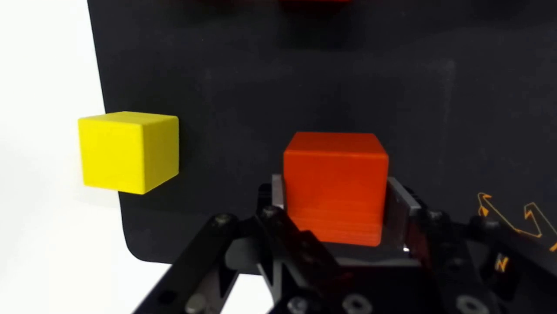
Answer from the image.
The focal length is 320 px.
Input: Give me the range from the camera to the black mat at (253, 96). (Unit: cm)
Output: 24.1
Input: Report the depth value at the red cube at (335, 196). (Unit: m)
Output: 0.160
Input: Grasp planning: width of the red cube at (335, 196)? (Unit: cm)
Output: 5.0
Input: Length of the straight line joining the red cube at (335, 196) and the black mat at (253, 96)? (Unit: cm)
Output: 11.5
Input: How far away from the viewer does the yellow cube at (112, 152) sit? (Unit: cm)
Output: 21.5
